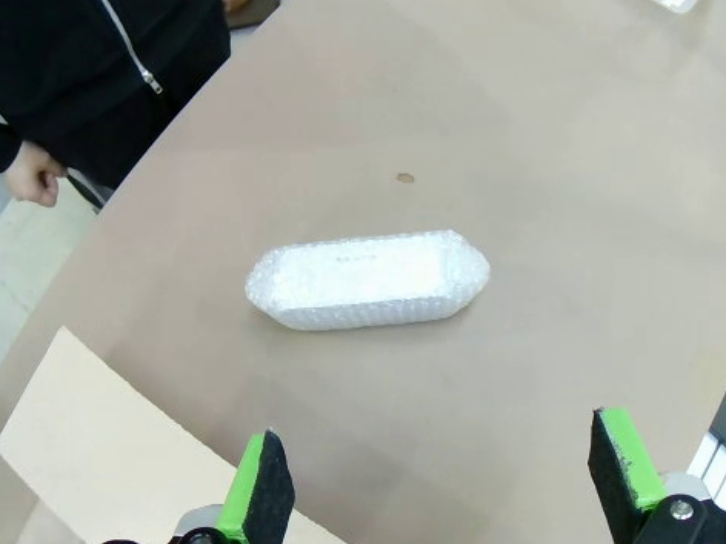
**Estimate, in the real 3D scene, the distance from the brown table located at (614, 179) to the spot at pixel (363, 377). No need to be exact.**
30cm.

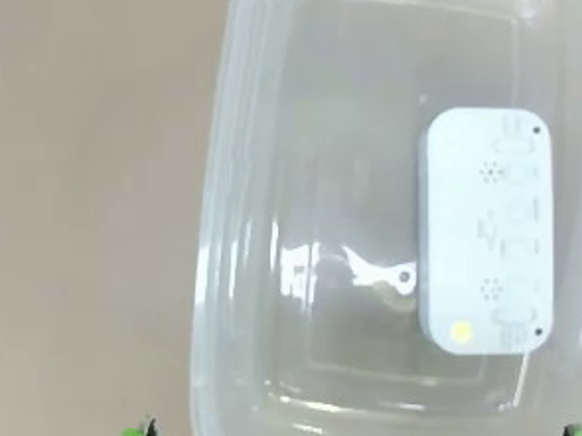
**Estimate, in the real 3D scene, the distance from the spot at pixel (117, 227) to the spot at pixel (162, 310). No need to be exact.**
6cm.

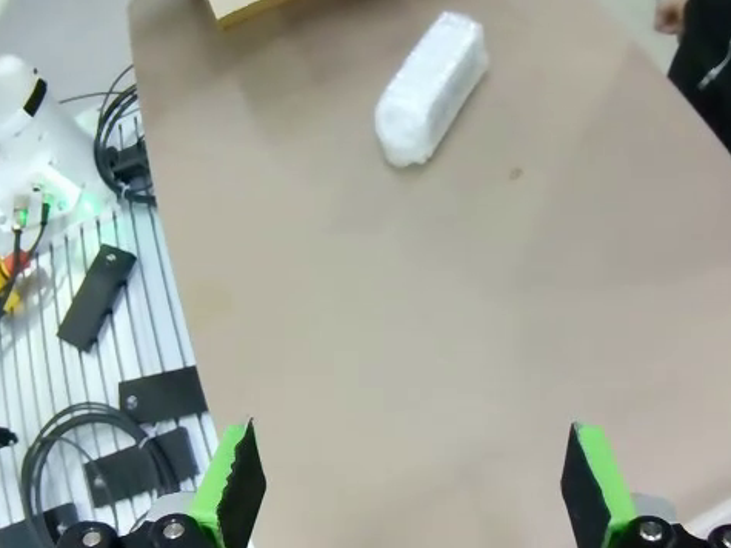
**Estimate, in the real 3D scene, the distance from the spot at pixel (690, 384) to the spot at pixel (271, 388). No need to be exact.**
37cm.

